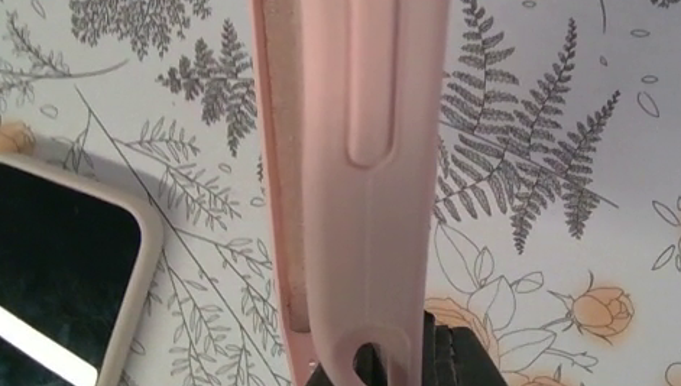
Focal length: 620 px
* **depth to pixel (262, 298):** 22.2 cm
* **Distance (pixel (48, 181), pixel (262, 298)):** 8.5 cm
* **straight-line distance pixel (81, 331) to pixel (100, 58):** 9.6 cm
